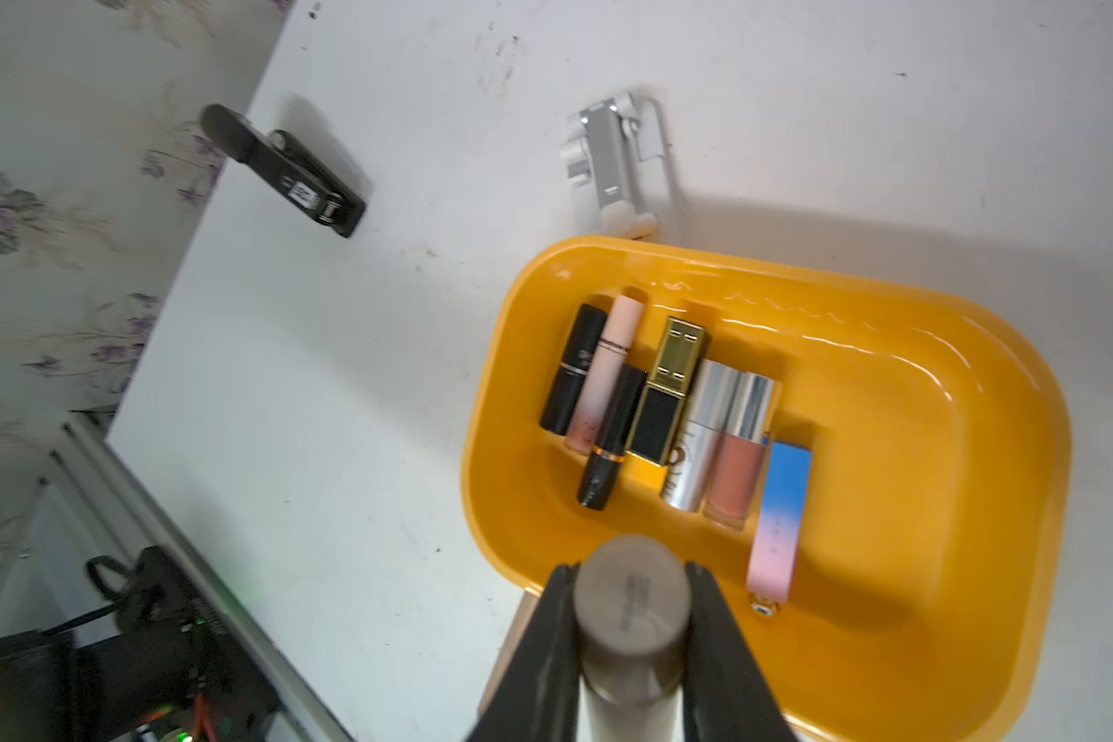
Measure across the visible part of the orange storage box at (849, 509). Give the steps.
Physical size ≈ 24.2 cm
Edge pixels: (466, 443), (1059, 546)
Size in pixels = sqrt((1059 - 466)^2 + (546 - 443)^2) = 602 px
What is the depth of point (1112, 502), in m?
0.200
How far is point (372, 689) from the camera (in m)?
0.313
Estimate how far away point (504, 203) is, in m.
0.336
